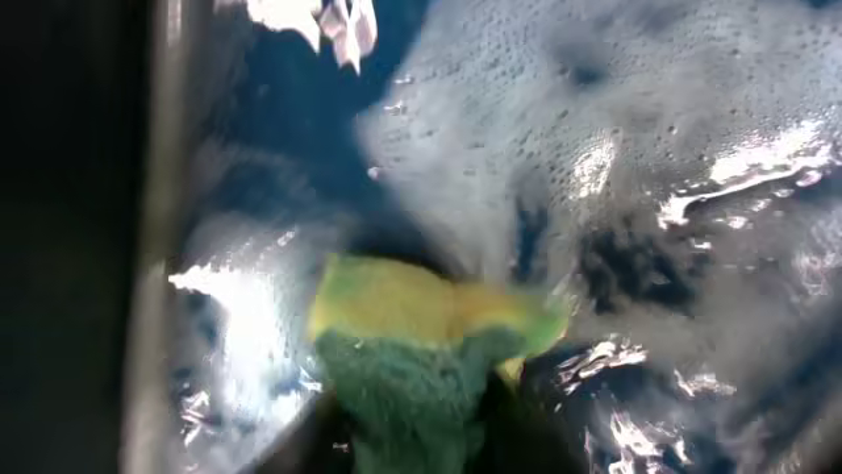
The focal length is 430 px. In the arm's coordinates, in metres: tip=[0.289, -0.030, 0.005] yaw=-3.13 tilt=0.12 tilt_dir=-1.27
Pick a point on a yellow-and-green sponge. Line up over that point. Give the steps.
Yellow-and-green sponge: pixel (421, 328)
Where the gripper would land: (417, 388)
Offset right in the image ≈ 0.001 m
Offset up in the image ≈ 0.022 m
Image right, in the arm's axes = (cos(yaw), sin(yaw)) = (cos(-3.13), sin(-3.13)) = (-1.000, -0.012)
Image up, in the arm's axes = (-sin(yaw), cos(yaw)) = (0.012, -1.000)
Move = offset right * image right + offset up * image up = 0.001 * (-1.000, -0.012) + 0.022 * (0.012, -1.000) = (-0.001, -0.022) m
Target = tip + move = (0.289, -0.030) + (-0.001, -0.022) = (0.288, -0.052) m
Distance to move = sqrt((-0.001)^2 + (-0.022)^2) = 0.022 m
Lined up to begin with (within 0.02 m)? 0.022 >= 0.02, so no
